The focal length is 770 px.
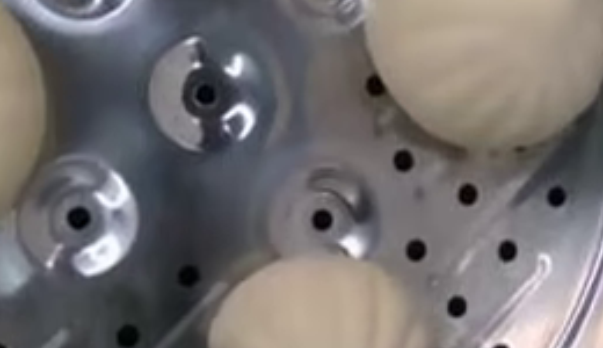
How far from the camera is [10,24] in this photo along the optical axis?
18.1 cm

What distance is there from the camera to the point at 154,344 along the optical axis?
0.719 ft

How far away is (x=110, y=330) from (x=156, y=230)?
0.031 metres

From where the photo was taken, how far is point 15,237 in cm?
20.8

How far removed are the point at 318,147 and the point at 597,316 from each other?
0.339ft

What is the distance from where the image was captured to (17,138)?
17.5 centimetres

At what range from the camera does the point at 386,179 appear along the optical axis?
0.231 meters

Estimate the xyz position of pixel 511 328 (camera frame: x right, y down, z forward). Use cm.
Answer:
(6.6, 4.9, 24.1)

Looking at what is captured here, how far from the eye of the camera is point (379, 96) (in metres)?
0.231

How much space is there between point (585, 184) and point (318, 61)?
0.095 metres

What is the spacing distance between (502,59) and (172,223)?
100mm

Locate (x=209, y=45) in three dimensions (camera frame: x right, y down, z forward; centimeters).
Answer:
(-2.6, -3.6, 21.9)

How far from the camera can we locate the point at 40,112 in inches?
7.19

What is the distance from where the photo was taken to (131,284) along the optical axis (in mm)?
215

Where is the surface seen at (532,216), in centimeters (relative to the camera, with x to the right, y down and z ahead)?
(7.2, 1.4, 24.2)

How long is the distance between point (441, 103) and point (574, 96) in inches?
1.39

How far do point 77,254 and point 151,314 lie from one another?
2.7cm

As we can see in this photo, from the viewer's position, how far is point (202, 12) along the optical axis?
219mm
